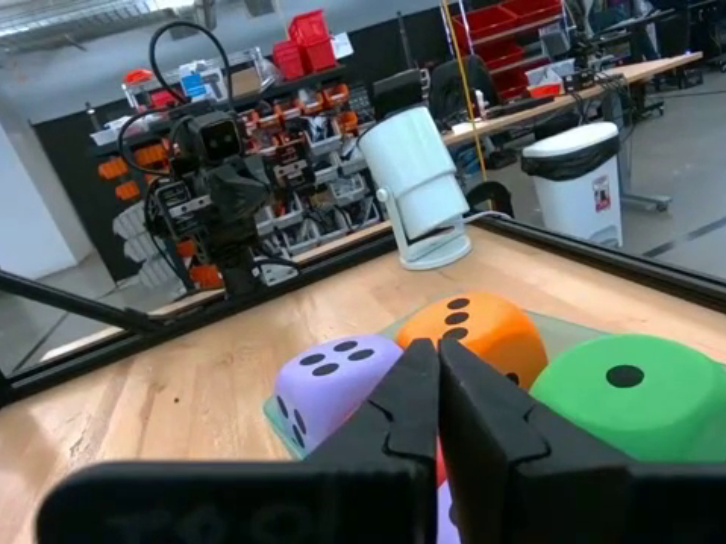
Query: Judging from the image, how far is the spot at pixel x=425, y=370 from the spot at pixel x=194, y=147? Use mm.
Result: 580 mm
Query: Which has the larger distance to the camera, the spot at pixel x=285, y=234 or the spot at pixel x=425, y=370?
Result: the spot at pixel x=285, y=234
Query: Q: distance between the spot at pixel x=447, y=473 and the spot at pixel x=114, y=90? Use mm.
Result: 5251 mm
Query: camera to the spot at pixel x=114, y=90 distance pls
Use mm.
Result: 4518 mm
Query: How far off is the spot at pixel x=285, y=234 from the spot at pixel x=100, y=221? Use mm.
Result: 2018 mm
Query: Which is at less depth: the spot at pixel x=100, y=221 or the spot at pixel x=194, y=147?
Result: the spot at pixel x=194, y=147
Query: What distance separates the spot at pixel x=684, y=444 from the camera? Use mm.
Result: 186 mm
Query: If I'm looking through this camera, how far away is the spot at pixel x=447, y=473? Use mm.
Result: 89 mm
